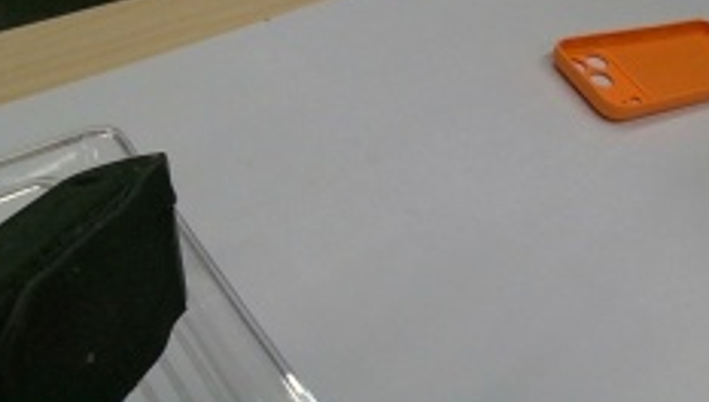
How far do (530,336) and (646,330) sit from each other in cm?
5.7

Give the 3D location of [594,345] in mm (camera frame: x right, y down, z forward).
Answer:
(109, 66, 289)

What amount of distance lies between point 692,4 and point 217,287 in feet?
1.423

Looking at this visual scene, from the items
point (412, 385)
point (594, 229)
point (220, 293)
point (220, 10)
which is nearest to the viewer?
point (412, 385)

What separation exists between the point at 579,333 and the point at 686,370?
0.050 metres

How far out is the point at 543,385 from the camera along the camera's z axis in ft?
0.905

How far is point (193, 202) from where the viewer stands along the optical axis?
340mm

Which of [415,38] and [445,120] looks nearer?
[445,120]

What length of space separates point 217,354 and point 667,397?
192 millimetres

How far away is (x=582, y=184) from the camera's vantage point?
35.6 centimetres

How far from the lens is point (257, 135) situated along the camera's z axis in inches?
14.74

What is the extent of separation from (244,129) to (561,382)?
0.701 feet

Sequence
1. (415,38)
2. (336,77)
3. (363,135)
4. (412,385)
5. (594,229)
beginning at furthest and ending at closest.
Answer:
(415,38) → (336,77) → (363,135) → (594,229) → (412,385)

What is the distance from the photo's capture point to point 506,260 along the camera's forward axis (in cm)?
32.0

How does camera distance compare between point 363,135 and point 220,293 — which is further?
point 363,135

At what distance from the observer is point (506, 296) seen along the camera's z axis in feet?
1.003

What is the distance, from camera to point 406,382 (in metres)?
0.277

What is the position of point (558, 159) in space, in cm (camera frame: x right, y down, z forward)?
(11.8, -2.4, 36.9)

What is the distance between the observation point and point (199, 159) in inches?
14.15

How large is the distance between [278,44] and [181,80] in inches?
2.63

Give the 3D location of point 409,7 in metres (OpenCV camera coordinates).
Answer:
(0.040, -0.139, 0.469)

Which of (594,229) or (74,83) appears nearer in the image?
(594,229)

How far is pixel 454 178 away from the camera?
357 millimetres
